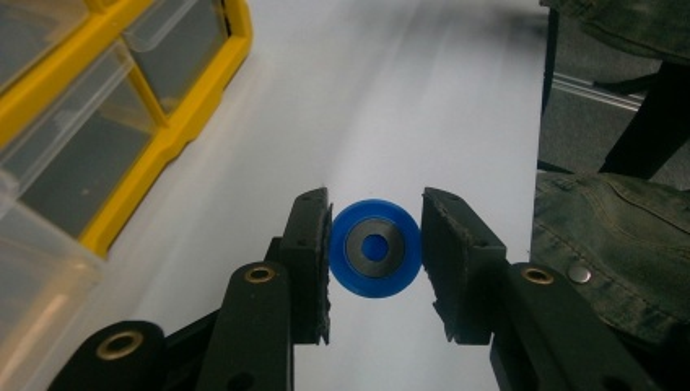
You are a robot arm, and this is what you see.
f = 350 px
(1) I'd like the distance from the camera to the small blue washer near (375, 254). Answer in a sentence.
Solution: Looking through the camera, the small blue washer near (375, 254) is about 9 cm away.
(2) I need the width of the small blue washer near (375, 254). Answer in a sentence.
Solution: The small blue washer near (375, 254) is approximately 2 cm in width.
